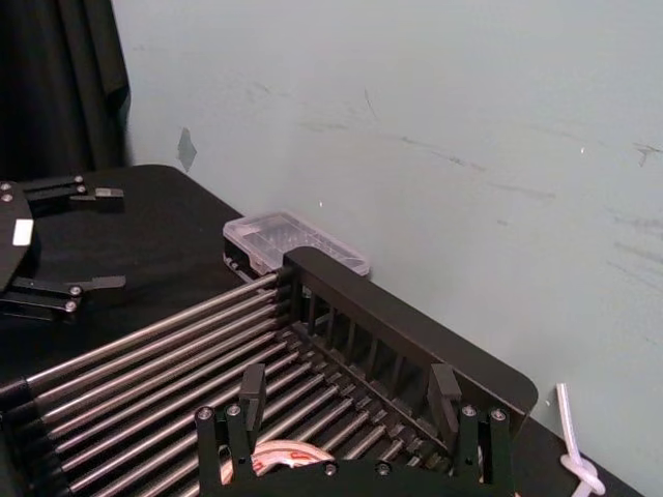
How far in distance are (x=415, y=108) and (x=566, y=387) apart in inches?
9.97

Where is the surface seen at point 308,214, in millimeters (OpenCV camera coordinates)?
(-31, -48, 494)

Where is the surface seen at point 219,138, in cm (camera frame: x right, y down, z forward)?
(-17.0, -17.2, 60.3)

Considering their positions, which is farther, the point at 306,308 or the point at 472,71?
the point at 306,308

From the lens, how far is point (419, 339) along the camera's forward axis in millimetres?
271

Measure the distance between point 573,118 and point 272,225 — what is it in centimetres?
31.6

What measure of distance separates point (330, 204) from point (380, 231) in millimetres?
75

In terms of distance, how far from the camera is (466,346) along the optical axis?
26.9cm

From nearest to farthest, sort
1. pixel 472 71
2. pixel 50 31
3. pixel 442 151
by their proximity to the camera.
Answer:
1. pixel 472 71
2. pixel 442 151
3. pixel 50 31

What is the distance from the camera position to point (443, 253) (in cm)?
36.1

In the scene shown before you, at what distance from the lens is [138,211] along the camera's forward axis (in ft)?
1.923

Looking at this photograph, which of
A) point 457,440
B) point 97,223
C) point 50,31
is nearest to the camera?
point 457,440

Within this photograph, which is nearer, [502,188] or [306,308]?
[502,188]

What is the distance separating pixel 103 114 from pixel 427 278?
76.9 cm

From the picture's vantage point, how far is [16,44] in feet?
2.466

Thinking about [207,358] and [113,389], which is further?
[207,358]

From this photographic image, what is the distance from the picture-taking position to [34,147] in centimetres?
83.1

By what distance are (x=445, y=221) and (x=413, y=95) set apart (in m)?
0.109

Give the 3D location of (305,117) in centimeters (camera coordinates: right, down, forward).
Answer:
(-3.2, -15.1, 44.9)

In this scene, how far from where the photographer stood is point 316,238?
0.455 metres

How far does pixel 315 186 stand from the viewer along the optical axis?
470 millimetres

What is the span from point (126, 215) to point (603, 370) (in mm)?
579

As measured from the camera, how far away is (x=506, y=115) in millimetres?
289
